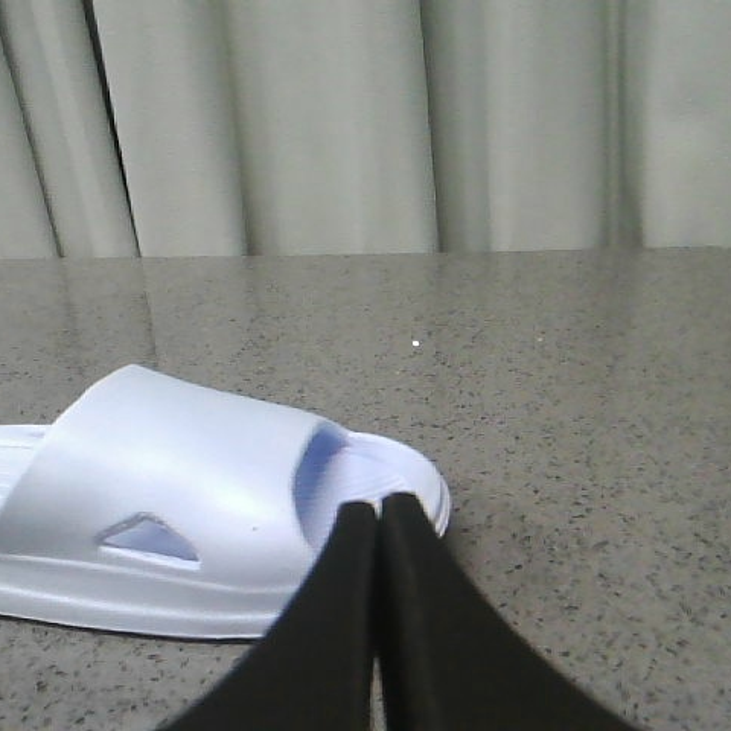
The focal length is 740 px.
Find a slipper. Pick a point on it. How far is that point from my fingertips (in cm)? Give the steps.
Where the fingertips would meet: at (384, 552), depth ≈ 11.7 cm
Slipper: at (169, 510), depth ≈ 22.2 cm
Forward = object depth − fingertip depth = 22.2 − 11.7 = 10.5 cm
Right of the fingertips ≈ -6.3 cm
Down from the fingertips ≈ 1.6 cm
Total distance = √(forward² + right² + down²) = √(10.5² + (-6.3)² + 1.6²) = 12.3 cm
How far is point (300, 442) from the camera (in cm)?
25.5
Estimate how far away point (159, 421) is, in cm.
24.6
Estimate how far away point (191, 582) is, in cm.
22.2
